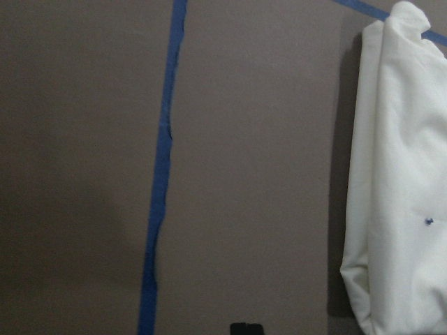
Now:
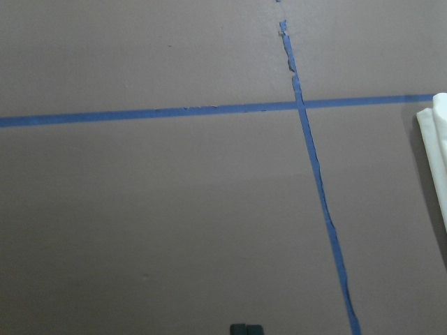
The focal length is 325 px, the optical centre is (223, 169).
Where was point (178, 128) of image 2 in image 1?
out of view
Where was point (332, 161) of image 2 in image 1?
[208, 43]
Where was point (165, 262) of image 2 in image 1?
out of view
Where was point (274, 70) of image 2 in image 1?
out of view
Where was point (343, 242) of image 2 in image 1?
[177, 165]
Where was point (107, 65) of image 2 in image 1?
out of view
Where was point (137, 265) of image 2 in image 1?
out of view
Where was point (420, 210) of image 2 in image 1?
[319, 160]
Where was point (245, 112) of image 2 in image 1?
out of view
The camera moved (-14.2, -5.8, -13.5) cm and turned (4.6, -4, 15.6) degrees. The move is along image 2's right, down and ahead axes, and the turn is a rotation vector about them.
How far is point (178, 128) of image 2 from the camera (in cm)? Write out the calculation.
Same point in image 1: out of view, so can't triangulate
Estimated depth: about 34.3 cm
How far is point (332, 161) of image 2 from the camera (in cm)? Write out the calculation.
Same point in image 1: (208, 43)
Lens distortion: small
With the camera's turn undone = (208, 43) rotated by (-4.6, 4, -15.6) degrees = (202, 78)
Parallax in x = 202 - 332 = -130 px
Pixels from centre = 202 - 223 = -21 px
Depth = (focal length * move right - pixels from centre * move ahead) / parallax = (325 * (-14.2) - (-21) * (-13.5)) / (-130) = (-4615 - 283.5) / (-130) = -4898.5 / (-130) = 37.7 cm
